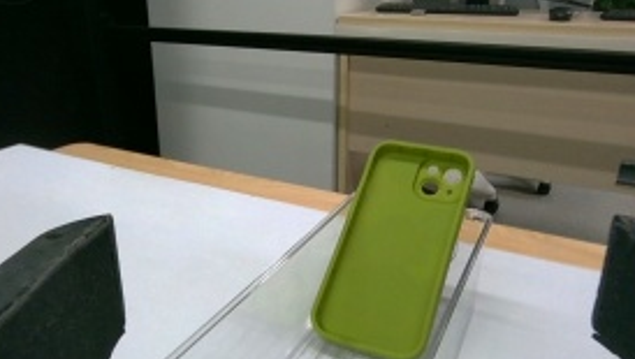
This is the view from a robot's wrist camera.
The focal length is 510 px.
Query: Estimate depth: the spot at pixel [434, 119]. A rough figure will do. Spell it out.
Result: One hundred fifty-one centimetres.
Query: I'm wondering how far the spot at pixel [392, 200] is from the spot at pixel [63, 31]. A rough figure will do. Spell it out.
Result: One hundred fifty-two centimetres.
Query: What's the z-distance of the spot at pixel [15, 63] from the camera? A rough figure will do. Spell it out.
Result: One hundred forty-two centimetres.
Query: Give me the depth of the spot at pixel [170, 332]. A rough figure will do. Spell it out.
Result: Thirty-three centimetres.
